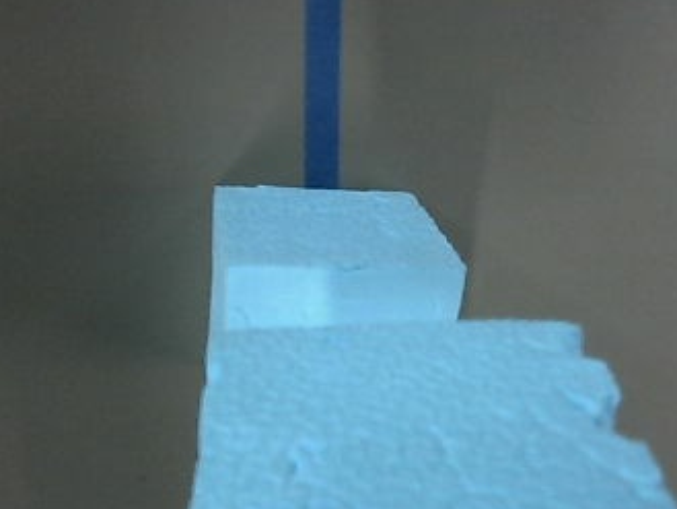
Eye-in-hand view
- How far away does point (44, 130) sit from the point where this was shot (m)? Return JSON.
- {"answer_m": 0.260}
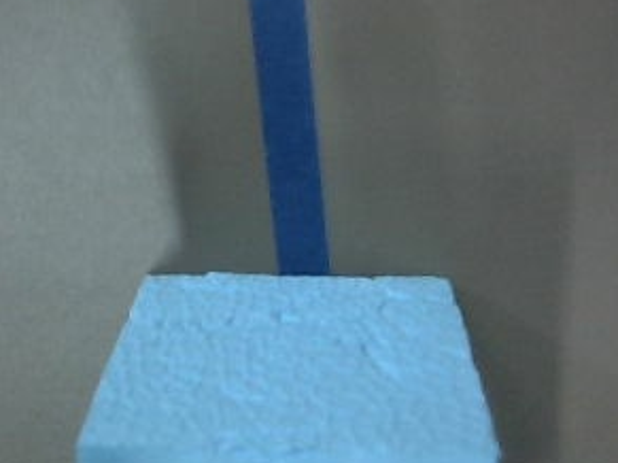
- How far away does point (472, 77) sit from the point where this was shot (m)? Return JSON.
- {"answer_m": 0.178}
